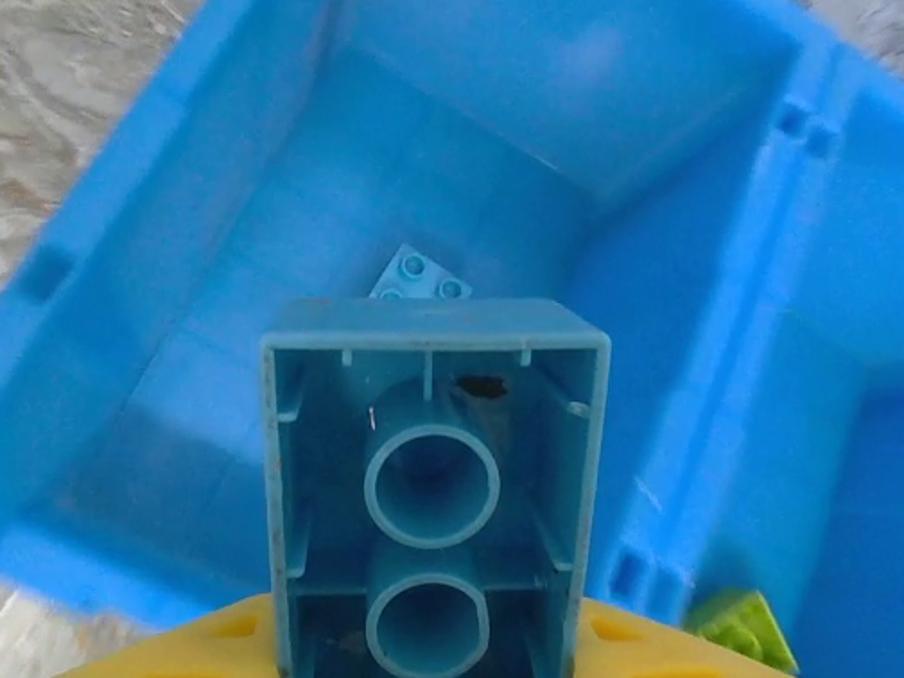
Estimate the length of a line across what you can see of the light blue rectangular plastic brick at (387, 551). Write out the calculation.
Actual size: about 3.1 cm
Edges: (273, 551), (585, 551)
Apparent size = 585 - 273 = 312 px
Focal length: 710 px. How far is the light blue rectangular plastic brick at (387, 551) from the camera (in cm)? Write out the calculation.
Depth = focal length * actual size / apparent size = 710 * 3.1 / 312 = 7.1 cm
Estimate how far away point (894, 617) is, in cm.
25.6
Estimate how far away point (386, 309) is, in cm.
7.6
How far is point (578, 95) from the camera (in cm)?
25.2
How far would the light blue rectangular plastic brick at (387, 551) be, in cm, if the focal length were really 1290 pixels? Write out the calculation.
Depth = focal length * actual size / apparent size = 1290 * 3.1 / 312 = 12.8 cm
